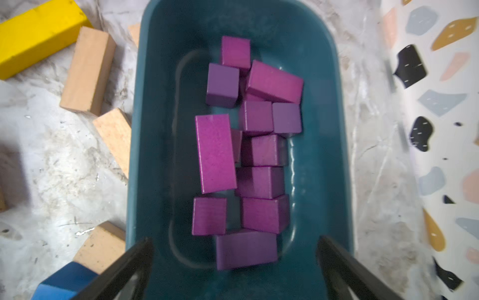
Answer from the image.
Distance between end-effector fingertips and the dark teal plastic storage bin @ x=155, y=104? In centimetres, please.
11.4 centimeters
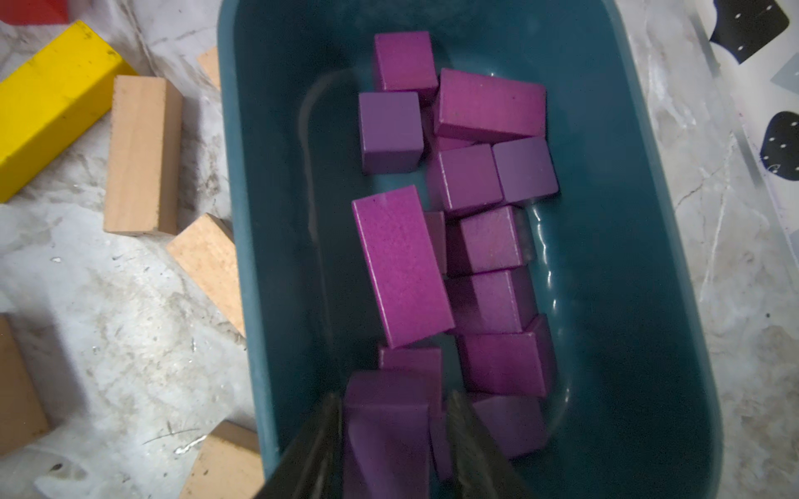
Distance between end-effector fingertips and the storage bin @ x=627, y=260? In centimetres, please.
12.3 centimeters
